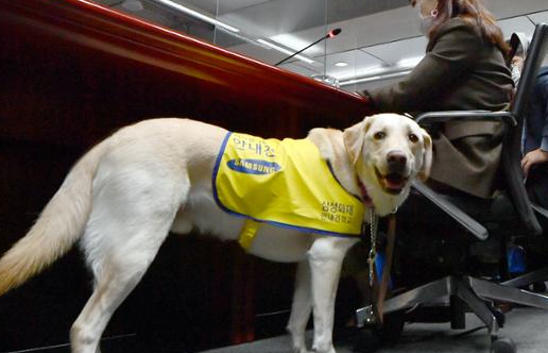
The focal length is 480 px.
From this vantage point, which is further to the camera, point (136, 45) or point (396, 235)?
point (396, 235)

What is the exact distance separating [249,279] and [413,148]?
87 centimetres

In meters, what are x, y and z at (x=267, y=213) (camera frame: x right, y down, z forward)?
(-0.02, 0.09, 1.17)

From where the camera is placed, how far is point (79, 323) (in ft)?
3.15

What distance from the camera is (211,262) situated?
5.62 ft

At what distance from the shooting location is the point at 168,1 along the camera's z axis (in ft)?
19.3

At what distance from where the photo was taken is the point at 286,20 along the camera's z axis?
247 inches

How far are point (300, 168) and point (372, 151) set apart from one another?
19 cm

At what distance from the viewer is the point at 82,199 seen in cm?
103

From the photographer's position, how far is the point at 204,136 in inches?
44.7

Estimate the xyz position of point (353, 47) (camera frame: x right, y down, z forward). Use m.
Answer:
(1.18, -1.93, 7.06)

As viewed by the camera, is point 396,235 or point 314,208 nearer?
point 314,208

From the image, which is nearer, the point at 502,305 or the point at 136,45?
the point at 136,45

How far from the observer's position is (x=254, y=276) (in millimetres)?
1851

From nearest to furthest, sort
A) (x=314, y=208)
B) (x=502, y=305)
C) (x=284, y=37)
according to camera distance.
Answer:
(x=314, y=208) → (x=502, y=305) → (x=284, y=37)

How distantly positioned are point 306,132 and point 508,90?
71cm

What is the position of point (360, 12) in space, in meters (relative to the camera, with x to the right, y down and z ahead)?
(1.06, -2.01, 5.78)

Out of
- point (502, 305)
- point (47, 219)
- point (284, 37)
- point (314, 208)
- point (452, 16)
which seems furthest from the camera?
point (284, 37)

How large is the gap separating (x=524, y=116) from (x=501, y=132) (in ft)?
0.31

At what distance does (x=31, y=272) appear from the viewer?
911mm

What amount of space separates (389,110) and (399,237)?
0.44 metres

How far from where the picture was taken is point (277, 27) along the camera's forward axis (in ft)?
21.0

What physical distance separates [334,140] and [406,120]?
199 millimetres
